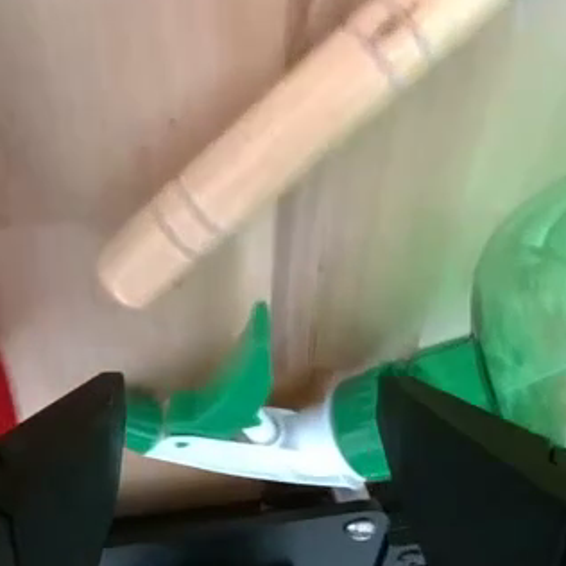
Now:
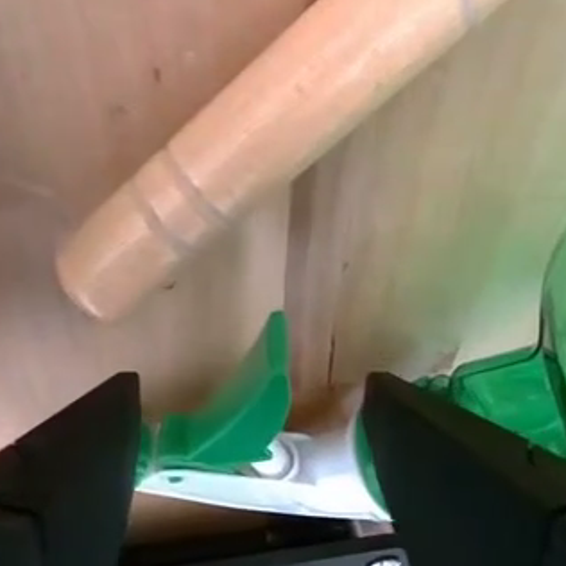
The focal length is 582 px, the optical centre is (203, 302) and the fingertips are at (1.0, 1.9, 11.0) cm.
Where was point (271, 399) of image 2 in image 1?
[256, 377]
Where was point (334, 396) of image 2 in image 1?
[315, 377]
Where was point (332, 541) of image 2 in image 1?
[315, 506]
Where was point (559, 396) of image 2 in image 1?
[482, 374]
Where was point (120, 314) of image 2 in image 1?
[143, 304]
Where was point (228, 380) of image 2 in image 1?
[224, 360]
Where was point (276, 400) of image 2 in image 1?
[260, 377]
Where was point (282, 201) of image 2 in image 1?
[269, 217]
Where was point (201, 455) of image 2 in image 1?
[203, 423]
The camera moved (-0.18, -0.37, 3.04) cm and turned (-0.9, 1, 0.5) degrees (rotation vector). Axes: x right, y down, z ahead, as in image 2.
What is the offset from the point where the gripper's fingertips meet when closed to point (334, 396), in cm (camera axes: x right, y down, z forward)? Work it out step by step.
In image 1: (315, 377)
Lens distortion: small
With the camera's turn undone = (315, 377) rotated by (0.9, -1, -0.5) degrees = (305, 367)
Shift in x = 305 − 334 = -29 px
Pixels from centre = 305 − 203 = 102 px
Depth = (focal length × move right − pixels from centre × move ahead) / shift = (582 × (-0.18) − 102 × 3.04) / (-29) = (-104.76 − 310.08) / (-29) = -414.84 / (-29) = 14.3 cm
Right of the camera = (x − centre x) × depth / focal length = (334 − 203) × 14.3 / 582 = 3.2 cm
Down from the camera = (y − centre y) × depth / focal length = (396 − 302) × 14.3 / 582 = 2.3 cm
Offset = (right, down, depth) − fingertips = (3.2, 2.3, 14.3) − (1.0, 1.9, 11.0) = (2.2, 0.4, 3.3) cm
Between the fingers? no
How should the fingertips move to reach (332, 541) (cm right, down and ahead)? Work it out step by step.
In image 1: (315, 506)
Lens distortion: small
With the camera's turn undone = (315, 506) rotated by (0.9, -1, -0.5) degrees = (306, 494)
Shift in y = 494 − 541 = -47 px
Pixels from centre = 494 − 302 = 192 px
Depth = (focal length × move down − pixels from centre × move ahead) / shift = (582 × (-0.37) − 192 × 3.04) / (-47) = (-215.34 − 583.68) / (-47) = -799.02 / (-47) = 17.0 cm
Right of the camera = (x − centre x) × depth / focal length = (332 − 203) × 17.0 / 582 = 3.8 cm
Down from the camera = (y − centre y) × depth / focal length = (541 − 302) × 17.0 / 582 = 7.0 cm
Offset = (right, down, depth) − fingertips = (3.8, 7.0, 17.0) − (1.0, 1.9, 11.0) = (2.8, 5.1, 6.0) cm
Between the fingers? no
